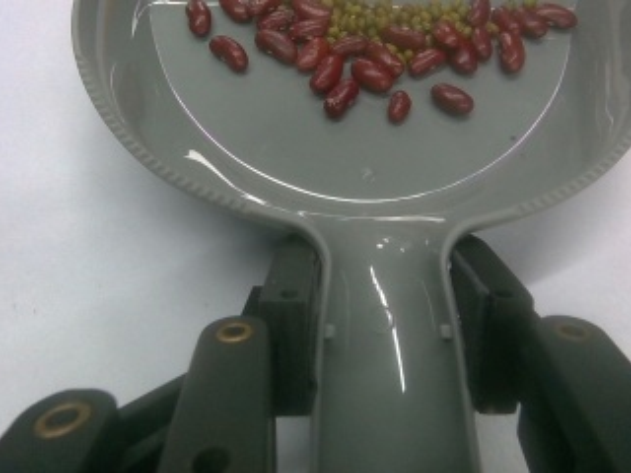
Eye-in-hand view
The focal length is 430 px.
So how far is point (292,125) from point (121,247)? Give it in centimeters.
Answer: 6.7 cm.
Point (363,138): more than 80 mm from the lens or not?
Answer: Yes.
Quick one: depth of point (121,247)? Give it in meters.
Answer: 0.131 m.
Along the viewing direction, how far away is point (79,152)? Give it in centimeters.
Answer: 14.7 cm.
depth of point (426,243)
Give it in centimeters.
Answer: 9.3 cm.
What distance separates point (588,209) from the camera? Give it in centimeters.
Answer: 13.6 cm.
